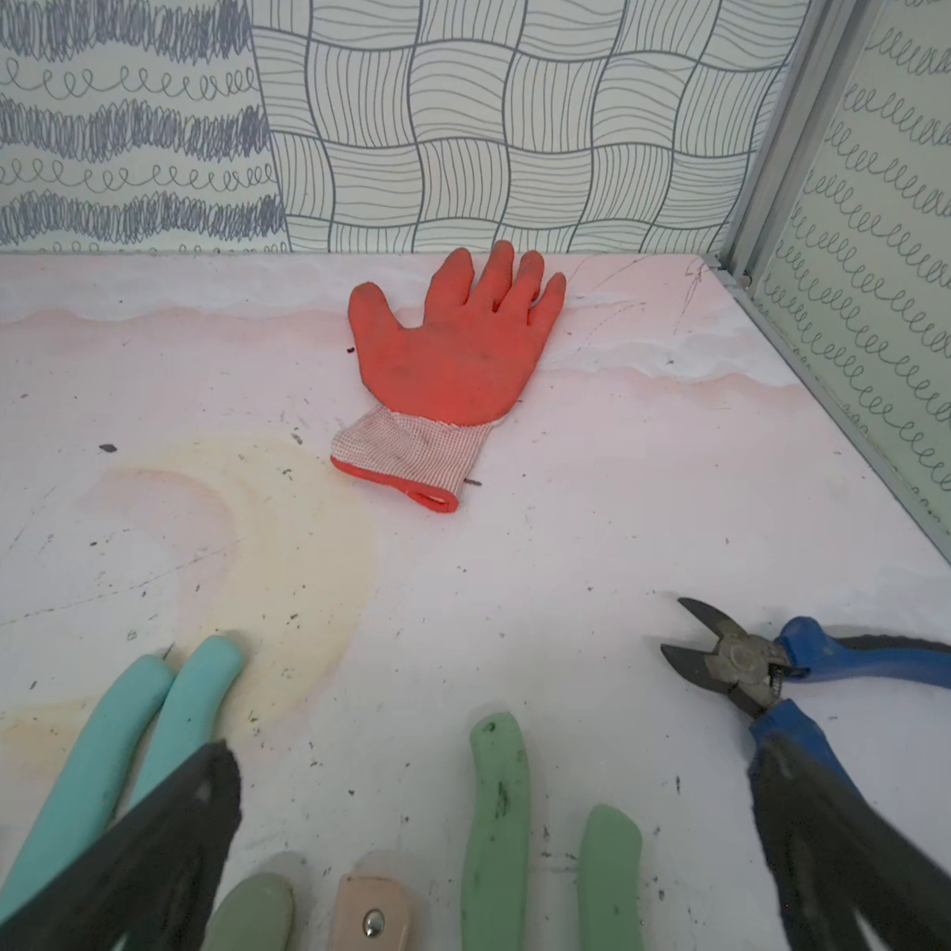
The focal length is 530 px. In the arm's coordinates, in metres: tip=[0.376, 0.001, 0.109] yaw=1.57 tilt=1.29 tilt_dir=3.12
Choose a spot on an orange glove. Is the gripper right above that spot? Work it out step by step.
Orange glove: at (448, 371)
Spot straight below the gripper: (465, 889)
Gap right in the image ≈ -0.019 m
Gap up in the image ≈ 0.209 m
Image right, in the arm's axes = (cos(yaw), sin(yaw)) = (cos(1.57), sin(1.57)) = (0.001, 1.000)
Image up, in the arm's axes = (-sin(yaw), cos(yaw)) = (-1.000, 0.001)
Move = gap right × image right + gap up × image up = -0.019 × (0.001, 1.000) + 0.209 × (-1.000, 0.001) = (-0.209, -0.019) m
Target = tip + move = (0.376, 0.001) + (-0.209, -0.019) = (0.167, -0.018) m
Length of the move = √((-0.209)² + (-0.019)²) = 0.210 m
Lined up (within 0.02 m)? 0.210 ≥ 0.02, so no
